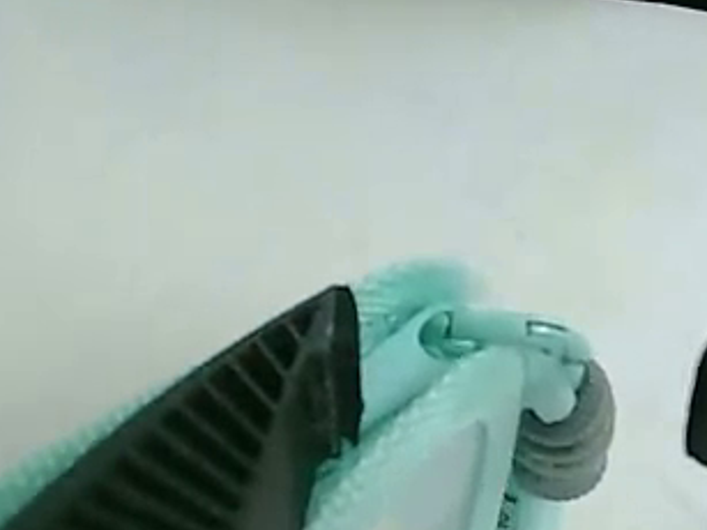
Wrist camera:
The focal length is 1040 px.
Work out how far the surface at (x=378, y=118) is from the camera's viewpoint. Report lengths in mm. Estimated at 355 mm.
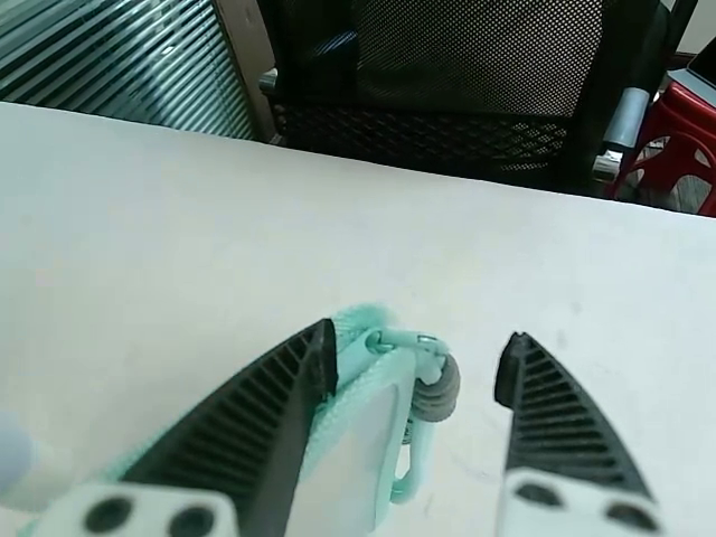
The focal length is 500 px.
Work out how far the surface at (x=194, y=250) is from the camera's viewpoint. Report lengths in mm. Estimated at 356 mm.
